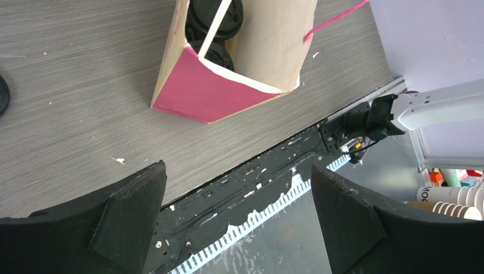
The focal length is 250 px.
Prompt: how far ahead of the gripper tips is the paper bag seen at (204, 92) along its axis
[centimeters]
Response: around 13.1 cm

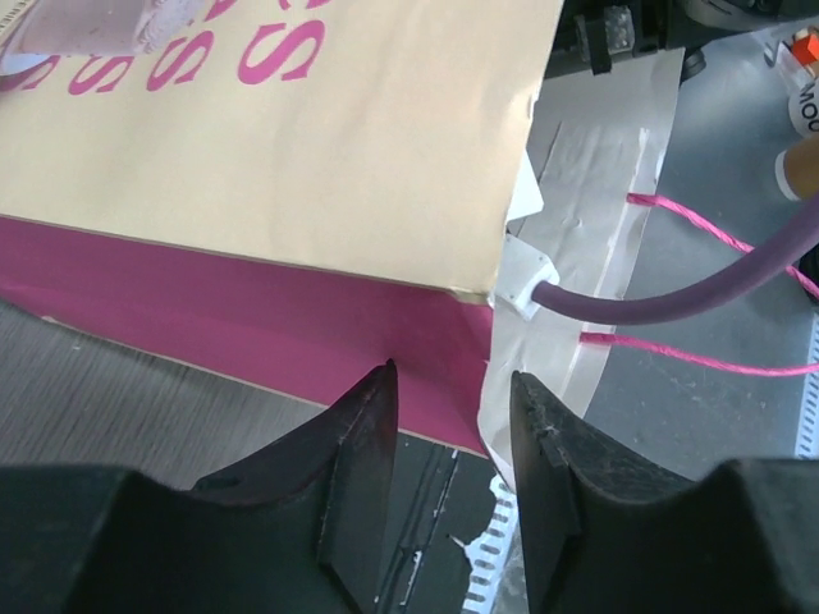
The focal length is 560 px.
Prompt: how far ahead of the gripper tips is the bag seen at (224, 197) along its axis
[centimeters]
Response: around 2.7 cm

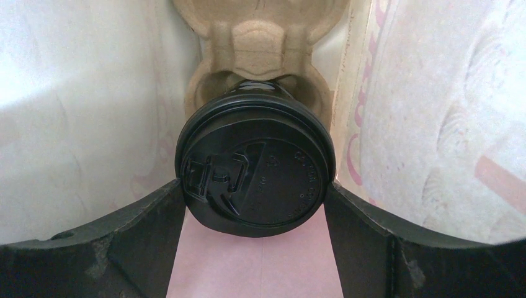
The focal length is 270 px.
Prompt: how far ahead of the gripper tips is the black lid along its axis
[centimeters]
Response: around 0.5 cm

